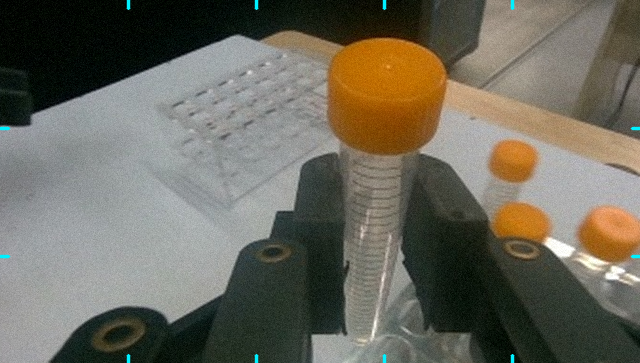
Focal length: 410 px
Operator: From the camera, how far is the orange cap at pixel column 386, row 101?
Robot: About 6.3 cm.
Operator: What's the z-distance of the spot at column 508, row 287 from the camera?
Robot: About 6.3 cm from the camera.
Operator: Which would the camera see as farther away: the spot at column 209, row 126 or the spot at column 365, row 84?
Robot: That would be the spot at column 209, row 126.
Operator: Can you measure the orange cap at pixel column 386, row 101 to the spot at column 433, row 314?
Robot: Looks like 4.5 cm.
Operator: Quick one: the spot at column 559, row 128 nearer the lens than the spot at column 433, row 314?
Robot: nope
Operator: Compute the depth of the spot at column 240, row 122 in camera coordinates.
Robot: Looks like 33.3 cm.
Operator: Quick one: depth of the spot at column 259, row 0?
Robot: Estimated at 122.4 cm.
